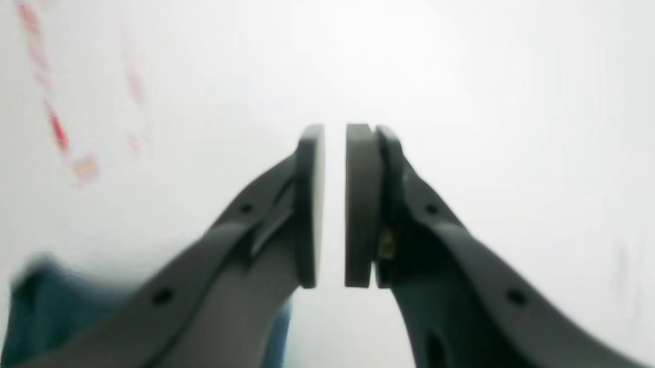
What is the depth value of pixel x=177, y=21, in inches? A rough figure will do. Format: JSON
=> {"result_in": 11}
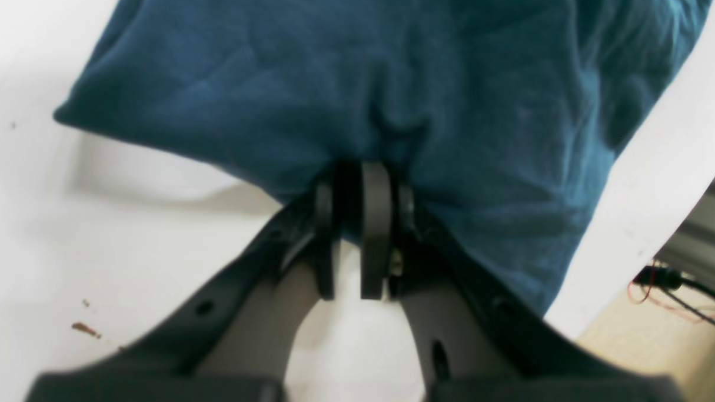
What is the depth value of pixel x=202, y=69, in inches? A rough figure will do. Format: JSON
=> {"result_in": 4}
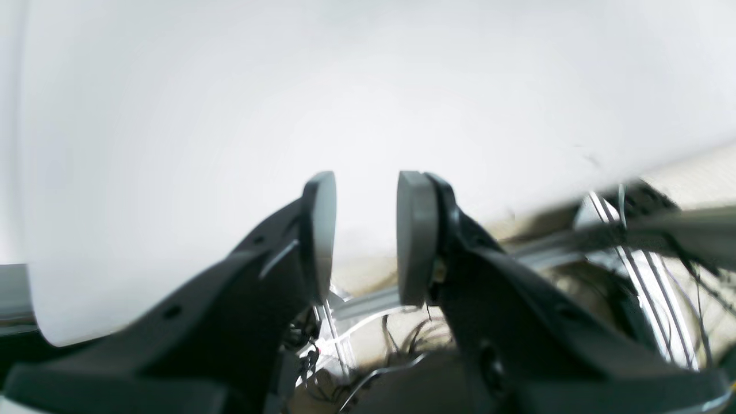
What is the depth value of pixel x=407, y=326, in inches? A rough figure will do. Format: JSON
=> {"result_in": 38}
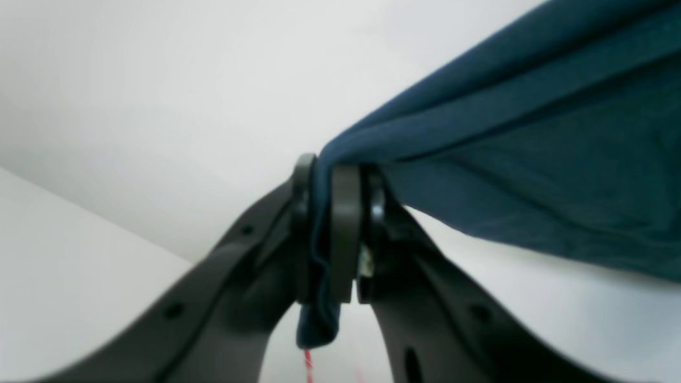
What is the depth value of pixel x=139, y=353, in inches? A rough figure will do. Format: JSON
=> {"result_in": 2}
